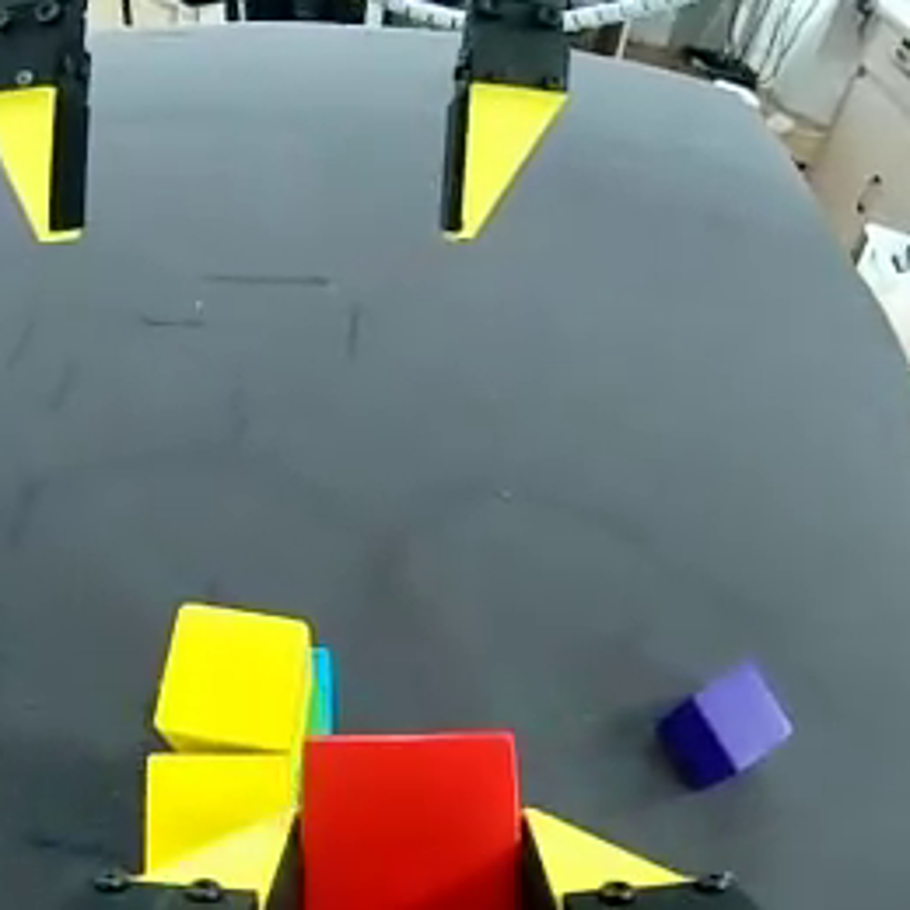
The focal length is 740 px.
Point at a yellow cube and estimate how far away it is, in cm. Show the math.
Pixel: (239, 666)
Opposite edges: (164, 674), (306, 694)
Size in pixels = √((306 − 164)² + (694 − 674)²) = 143 px
True size ≈ 3.2 cm
Distance = focal length × true size ÷ size in pixels = 740 × 3.2 ÷ 143 = 16.6 cm
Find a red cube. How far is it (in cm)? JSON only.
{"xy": [411, 813], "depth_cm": 10.1}
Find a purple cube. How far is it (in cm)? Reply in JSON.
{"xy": [729, 726], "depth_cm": 22.2}
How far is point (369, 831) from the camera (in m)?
0.100
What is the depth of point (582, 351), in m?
0.342
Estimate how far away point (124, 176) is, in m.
0.388
